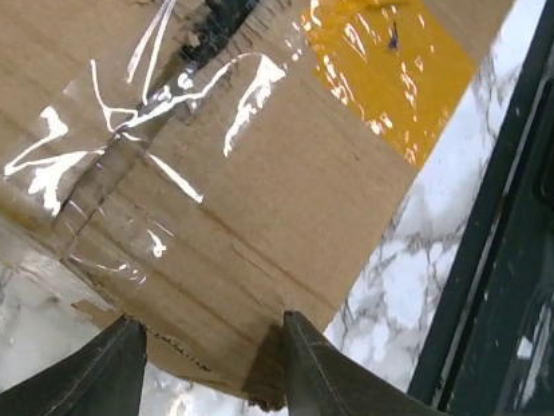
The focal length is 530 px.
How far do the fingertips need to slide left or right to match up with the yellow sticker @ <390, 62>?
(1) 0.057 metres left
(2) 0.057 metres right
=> 2
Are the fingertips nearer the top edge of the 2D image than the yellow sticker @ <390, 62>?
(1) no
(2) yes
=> 1
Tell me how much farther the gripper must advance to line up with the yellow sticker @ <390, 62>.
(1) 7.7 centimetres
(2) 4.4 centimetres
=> 1
